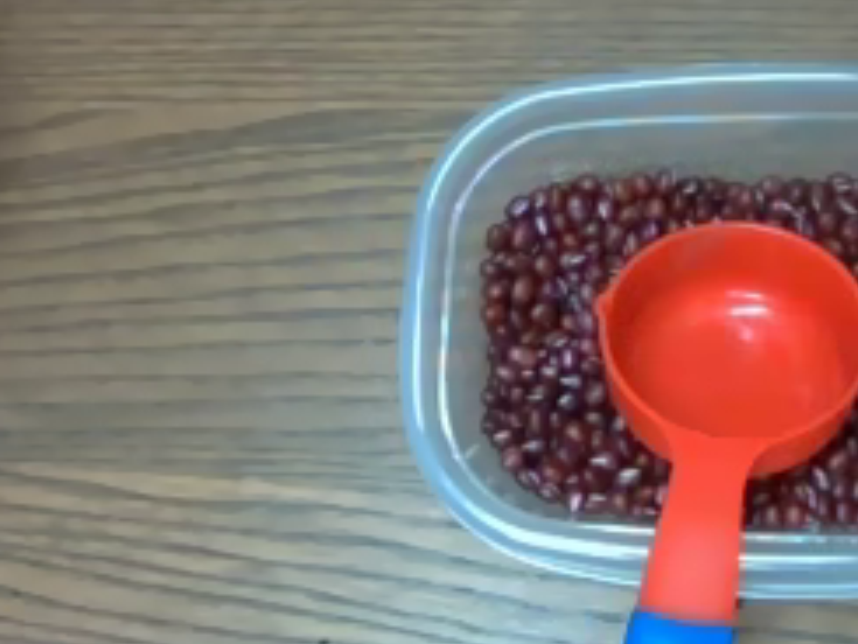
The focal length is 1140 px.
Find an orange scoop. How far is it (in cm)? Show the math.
Position in the image: (733, 309)
Edges: (603, 355), (798, 465)
Size in the image = √((798 − 603)² + (465 − 355)²) = 224 px
Real size ≈ 5.5 cm
Distance from the camera = focal length × real size ÷ size in the image = 1140 × 5.5 ÷ 224 = 28.0 cm
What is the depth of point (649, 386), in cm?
28.7
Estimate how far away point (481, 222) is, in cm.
28.9
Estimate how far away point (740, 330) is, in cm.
29.6
